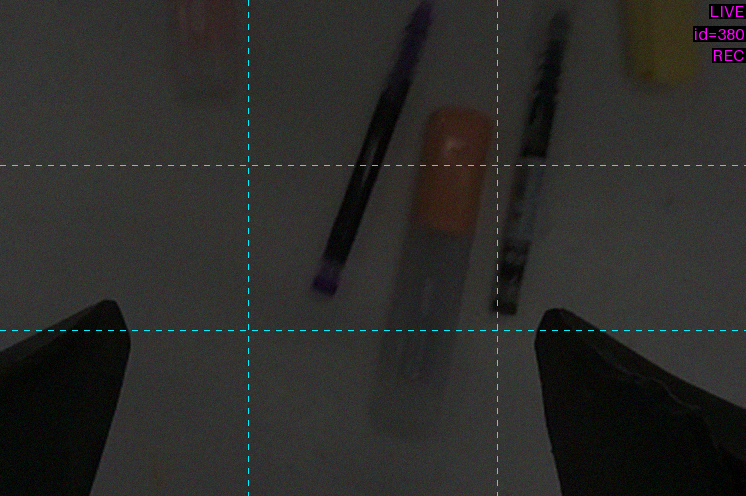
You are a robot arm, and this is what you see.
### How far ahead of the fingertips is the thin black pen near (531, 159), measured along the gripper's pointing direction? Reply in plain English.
Approx. 4.7 inches.

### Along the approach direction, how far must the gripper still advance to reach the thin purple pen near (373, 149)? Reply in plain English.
4.9 inches along the approach axis.

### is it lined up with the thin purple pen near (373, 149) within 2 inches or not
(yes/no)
No.

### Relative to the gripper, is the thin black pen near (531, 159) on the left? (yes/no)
No.

